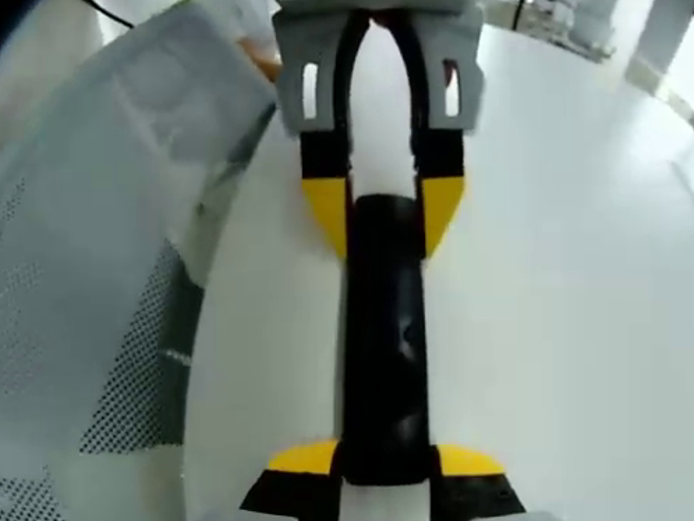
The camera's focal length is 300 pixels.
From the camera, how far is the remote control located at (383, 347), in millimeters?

It's 131 millimeters away.

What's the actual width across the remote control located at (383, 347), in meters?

About 0.037 meters, judging by the image.

